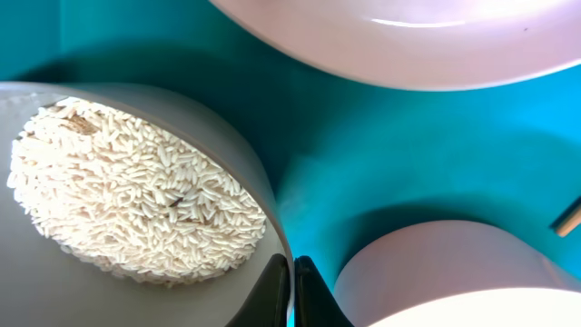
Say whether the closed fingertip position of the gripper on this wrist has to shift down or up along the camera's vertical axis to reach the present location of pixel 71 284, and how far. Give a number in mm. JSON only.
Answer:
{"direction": "down", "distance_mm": 19}

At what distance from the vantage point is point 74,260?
132 millimetres

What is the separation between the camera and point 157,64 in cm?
10.5

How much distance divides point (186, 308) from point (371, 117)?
116 millimetres

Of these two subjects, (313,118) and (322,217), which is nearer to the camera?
(313,118)

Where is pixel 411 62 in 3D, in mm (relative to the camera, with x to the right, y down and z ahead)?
(36, -30, 87)

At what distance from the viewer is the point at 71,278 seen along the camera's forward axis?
12.8 cm

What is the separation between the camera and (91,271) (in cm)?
13.4

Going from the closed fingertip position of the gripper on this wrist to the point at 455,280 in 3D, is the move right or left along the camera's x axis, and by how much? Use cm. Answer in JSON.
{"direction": "right", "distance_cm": 5.3}

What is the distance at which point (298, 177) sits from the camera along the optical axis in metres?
0.125

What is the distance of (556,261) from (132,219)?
20.1 cm

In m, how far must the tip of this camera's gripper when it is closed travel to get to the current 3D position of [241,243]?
0.040

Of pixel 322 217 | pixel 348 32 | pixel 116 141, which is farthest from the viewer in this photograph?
pixel 322 217

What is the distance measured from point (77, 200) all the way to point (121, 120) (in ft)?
0.137

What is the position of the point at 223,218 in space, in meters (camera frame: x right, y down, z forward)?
(-0.029, 0.023, 0.124)

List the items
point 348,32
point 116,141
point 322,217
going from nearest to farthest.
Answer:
1. point 348,32
2. point 116,141
3. point 322,217

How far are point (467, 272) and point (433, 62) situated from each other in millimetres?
67

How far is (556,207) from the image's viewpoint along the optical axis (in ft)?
0.423

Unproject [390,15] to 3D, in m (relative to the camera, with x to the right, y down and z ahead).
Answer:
(0.030, -0.045, 0.088)

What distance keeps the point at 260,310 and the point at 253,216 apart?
6.4cm

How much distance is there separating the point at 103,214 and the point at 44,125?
4.1 centimetres

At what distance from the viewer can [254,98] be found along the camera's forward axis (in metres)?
0.110

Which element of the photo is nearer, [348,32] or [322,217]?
[348,32]

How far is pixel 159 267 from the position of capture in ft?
0.444

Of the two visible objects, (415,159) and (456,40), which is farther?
(415,159)

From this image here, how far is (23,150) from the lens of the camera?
0.109 metres

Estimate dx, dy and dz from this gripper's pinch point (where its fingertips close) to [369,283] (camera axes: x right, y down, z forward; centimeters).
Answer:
(3.0, 1.1, 1.5)
